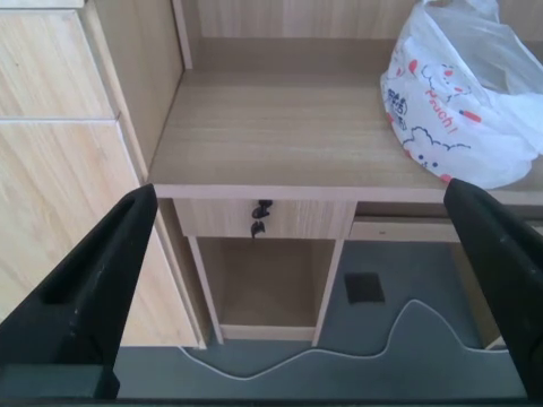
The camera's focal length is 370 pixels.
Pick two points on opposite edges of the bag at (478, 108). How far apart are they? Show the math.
True span: about 27.9 cm
Edges: (406, 22), (530, 170)
Span in the image = sqrt((530 - 406)^2 + (170 - 22)^2) = 193 px
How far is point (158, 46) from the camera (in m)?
0.53
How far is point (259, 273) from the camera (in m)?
0.97
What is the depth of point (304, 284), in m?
0.96
